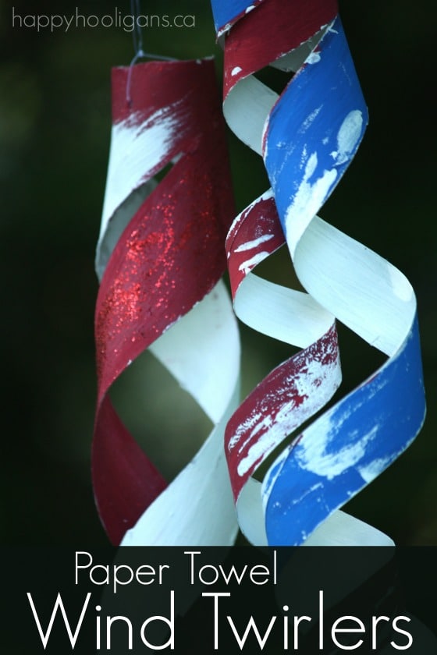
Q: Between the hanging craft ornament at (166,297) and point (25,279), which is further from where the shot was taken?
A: point (25,279)
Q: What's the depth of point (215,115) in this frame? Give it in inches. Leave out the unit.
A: 21.7
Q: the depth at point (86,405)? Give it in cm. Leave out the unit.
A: 78.8
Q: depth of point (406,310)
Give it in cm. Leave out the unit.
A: 48.2
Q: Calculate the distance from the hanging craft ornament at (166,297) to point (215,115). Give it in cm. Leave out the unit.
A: 7.7
